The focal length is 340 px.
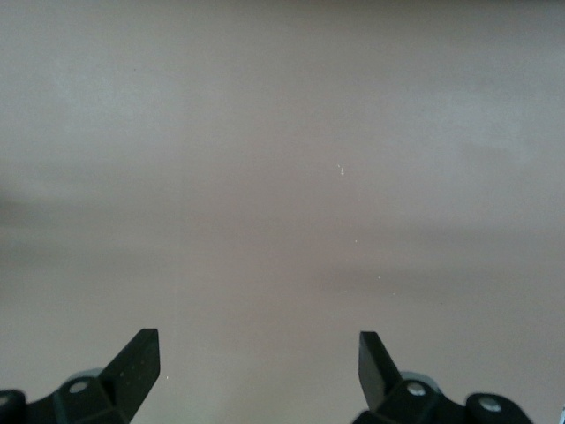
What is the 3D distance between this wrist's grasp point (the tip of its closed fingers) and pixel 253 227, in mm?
418

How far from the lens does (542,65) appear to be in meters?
0.540

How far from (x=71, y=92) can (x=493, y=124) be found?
680 millimetres

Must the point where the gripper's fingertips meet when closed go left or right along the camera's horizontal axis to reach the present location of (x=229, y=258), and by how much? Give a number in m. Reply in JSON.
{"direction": "left", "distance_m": 0.083}

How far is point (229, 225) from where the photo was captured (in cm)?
57.7

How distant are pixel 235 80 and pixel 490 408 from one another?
531mm

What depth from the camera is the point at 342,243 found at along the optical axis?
0.587 metres

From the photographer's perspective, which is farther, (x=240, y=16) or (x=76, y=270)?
(x=76, y=270)

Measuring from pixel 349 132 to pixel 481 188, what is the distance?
247 mm

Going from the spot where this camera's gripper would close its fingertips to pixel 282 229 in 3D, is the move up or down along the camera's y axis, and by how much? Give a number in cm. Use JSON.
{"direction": "up", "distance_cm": 3.3}

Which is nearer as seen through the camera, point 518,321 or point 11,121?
point 11,121

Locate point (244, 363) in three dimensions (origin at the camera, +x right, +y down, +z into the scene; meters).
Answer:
(-0.075, 0.275, 0.624)

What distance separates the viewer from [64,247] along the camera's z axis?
1.896ft

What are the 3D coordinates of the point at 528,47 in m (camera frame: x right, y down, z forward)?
(0.384, -0.262, 0.534)

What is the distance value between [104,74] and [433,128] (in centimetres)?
53.0

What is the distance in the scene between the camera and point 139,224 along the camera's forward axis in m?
0.574

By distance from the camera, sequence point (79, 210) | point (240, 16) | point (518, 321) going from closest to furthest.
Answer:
point (240, 16)
point (79, 210)
point (518, 321)

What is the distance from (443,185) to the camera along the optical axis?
0.572 metres

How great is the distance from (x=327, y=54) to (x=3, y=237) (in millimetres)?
615

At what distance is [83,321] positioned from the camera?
0.603 metres

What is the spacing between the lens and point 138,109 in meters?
0.540

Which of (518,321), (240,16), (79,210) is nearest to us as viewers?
(240,16)

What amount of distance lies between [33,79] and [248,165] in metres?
0.360

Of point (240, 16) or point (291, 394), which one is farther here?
point (291, 394)

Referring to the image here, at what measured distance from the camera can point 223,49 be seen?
1.726 ft

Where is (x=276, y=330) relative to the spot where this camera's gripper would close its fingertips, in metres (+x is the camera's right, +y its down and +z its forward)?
(-0.004, 0.151, 0.450)

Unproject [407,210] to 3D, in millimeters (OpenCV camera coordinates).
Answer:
(208, -5, 579)
